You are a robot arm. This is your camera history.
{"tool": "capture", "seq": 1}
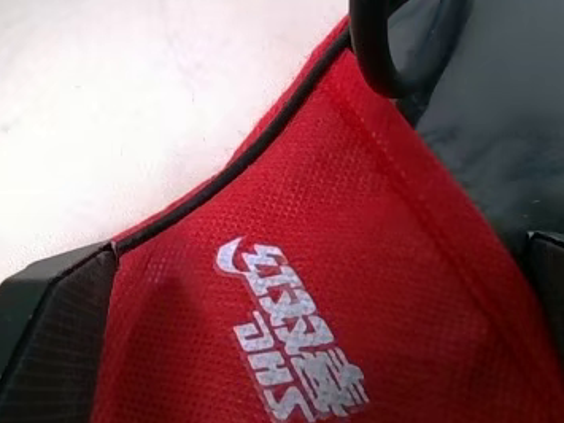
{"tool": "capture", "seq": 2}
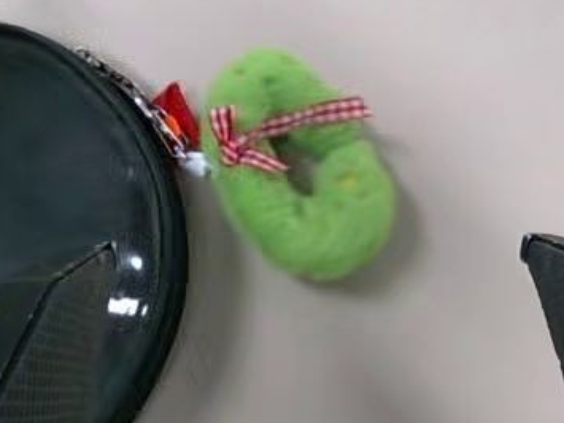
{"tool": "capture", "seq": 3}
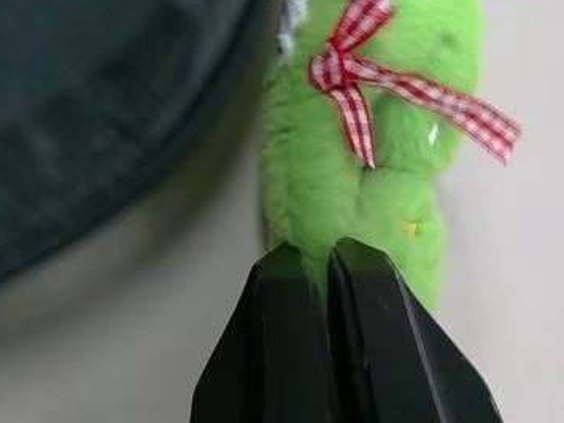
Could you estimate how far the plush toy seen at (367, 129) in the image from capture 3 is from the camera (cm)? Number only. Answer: 10.8
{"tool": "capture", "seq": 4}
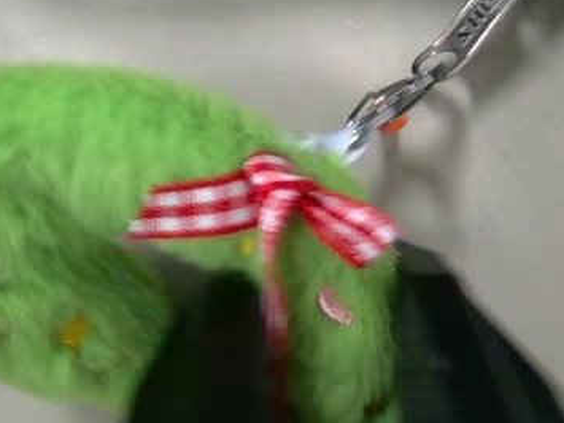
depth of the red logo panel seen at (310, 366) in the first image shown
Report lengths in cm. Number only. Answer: 9.7
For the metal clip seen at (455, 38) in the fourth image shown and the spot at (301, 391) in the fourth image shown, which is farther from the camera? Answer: metal clip seen at (455, 38) in the fourth image shown
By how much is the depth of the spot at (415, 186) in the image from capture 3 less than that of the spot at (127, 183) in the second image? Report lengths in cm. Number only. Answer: 7.3
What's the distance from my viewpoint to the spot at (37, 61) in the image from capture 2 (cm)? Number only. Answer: 20.2
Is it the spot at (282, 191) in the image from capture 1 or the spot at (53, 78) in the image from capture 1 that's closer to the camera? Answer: spot at (282, 191) in the image from capture 1
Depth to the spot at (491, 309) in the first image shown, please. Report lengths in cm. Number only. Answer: 9.7
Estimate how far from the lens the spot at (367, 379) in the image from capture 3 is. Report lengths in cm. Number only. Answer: 6.7
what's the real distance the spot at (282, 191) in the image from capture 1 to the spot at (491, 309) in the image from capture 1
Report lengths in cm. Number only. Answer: 4.0
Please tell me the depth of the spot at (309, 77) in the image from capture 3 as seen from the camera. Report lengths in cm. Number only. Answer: 10.5
